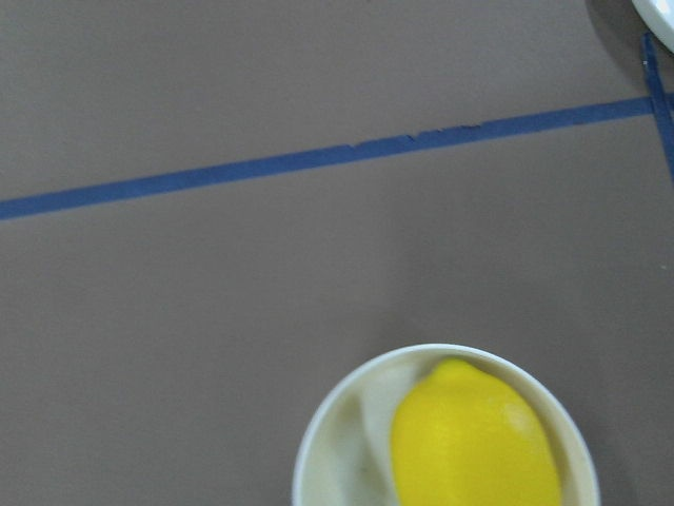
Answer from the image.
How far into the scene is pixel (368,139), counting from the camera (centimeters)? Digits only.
26

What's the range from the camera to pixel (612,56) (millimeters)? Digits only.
261

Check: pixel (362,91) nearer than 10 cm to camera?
Nope

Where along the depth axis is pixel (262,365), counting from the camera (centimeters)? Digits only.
24

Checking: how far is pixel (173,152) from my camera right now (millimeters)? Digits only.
256

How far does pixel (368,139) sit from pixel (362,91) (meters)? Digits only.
0.03

